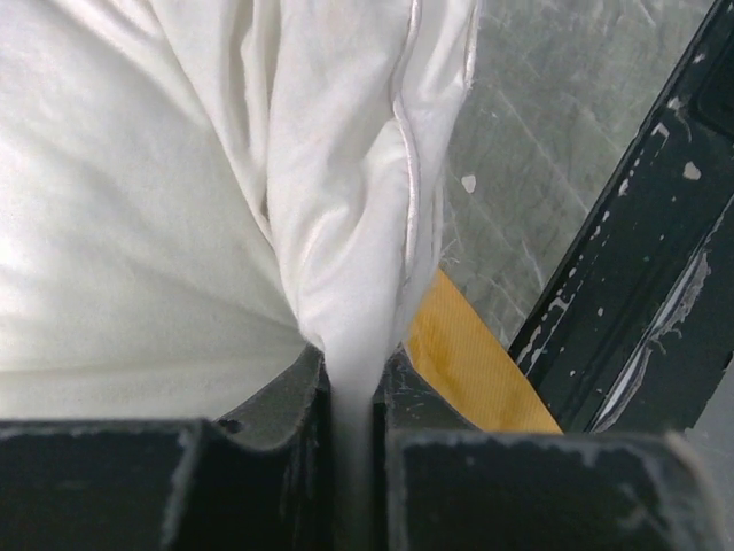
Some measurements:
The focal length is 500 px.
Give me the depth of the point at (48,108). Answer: Approx. 0.210 m
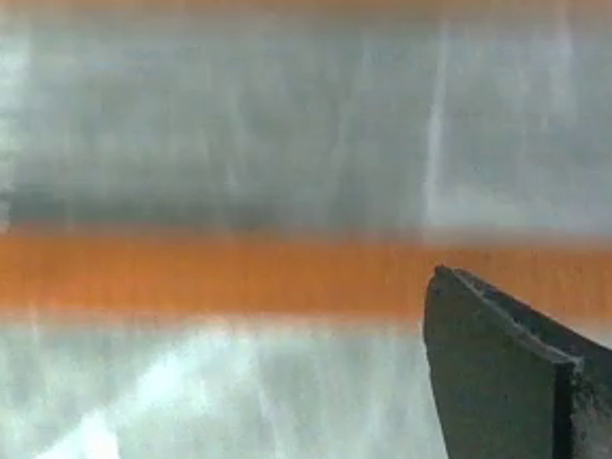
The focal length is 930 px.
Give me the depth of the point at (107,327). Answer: Approx. 0.225 m
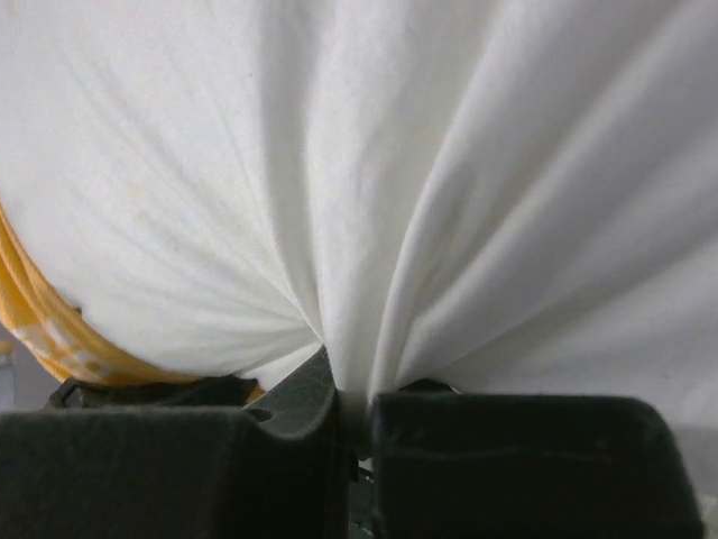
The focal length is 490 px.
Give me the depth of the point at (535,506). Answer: Approx. 0.029 m
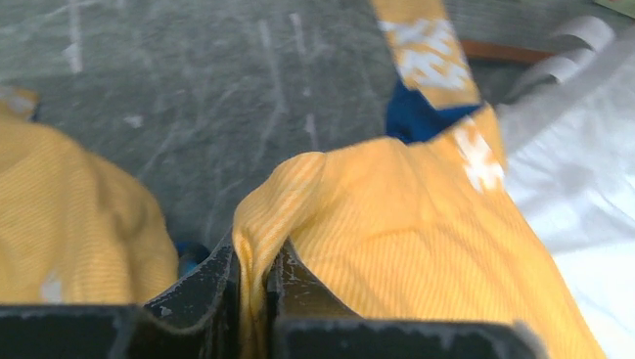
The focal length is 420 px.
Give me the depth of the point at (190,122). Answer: Approx. 0.399 m
